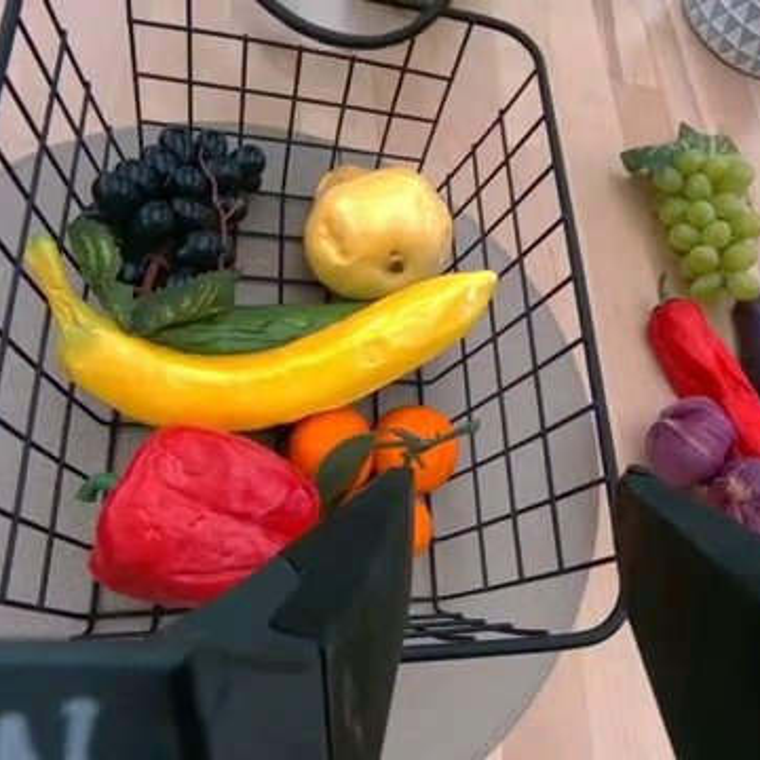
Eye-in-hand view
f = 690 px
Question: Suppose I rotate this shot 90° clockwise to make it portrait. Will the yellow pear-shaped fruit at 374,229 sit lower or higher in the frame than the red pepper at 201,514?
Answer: lower

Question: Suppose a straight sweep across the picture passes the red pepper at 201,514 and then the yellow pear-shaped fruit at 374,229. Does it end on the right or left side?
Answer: right

